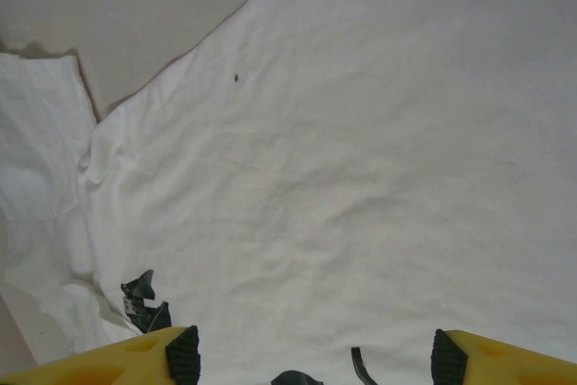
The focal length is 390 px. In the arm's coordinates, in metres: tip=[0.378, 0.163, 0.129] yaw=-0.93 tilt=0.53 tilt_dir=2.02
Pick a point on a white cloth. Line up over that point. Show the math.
White cloth: pixel (405, 169)
Spot straight below the gripper: (434, 205)
Error right in the picture ≈ -0.016 m
Error up in the picture ≈ 0.016 m
Picture right, in the arm's axes = (cos(yaw), sin(yaw)) = (cos(-0.93), sin(-0.93)) = (0.598, -0.802)
Picture up, in the arm's axes = (-sin(yaw), cos(yaw)) = (0.802, 0.598)
Move = error right × picture right + error up × picture up = -0.016 × (0.598, -0.802) + 0.016 × (0.802, 0.598) = (0.003, 0.022) m
Goal = tip + move = (0.378, 0.163) + (0.003, 0.022) = (0.381, 0.185) m
Length of the move = √(0.003² + 0.022²) = 0.022 m
Already lined up (within 0.02 m)? 0.022 ≥ 0.02, so no
